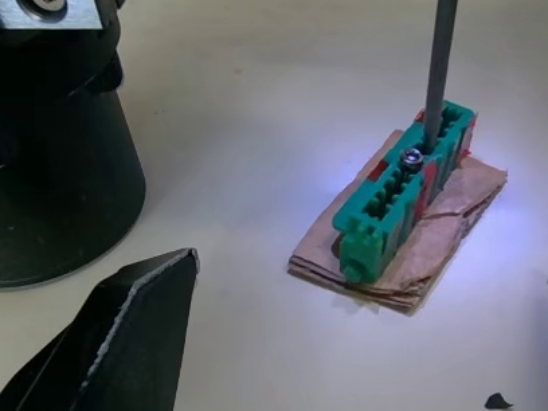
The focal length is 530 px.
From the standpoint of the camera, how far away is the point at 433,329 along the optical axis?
0.309 ft

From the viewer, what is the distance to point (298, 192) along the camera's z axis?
4.76 inches

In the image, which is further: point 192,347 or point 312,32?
point 312,32

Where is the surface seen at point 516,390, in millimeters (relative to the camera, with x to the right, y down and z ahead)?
(41, 32, 85)

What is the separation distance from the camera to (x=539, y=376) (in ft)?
0.282

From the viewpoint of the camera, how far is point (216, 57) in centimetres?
16.2

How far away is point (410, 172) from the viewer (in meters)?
0.102

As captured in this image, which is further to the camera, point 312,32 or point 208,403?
point 312,32

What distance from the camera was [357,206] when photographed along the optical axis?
97 millimetres

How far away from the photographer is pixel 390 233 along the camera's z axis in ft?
0.313

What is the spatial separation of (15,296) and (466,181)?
0.316ft

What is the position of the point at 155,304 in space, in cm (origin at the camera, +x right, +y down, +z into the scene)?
(-1.8, 1.5, 8.4)

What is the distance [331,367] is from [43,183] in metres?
0.060

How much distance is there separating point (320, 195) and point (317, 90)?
0.039m

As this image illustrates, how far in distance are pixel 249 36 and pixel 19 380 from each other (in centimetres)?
12.9

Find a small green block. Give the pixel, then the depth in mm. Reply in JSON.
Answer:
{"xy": [399, 188], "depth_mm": 103}

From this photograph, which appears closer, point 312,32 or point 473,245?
point 473,245

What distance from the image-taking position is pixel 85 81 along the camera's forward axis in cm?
9.3
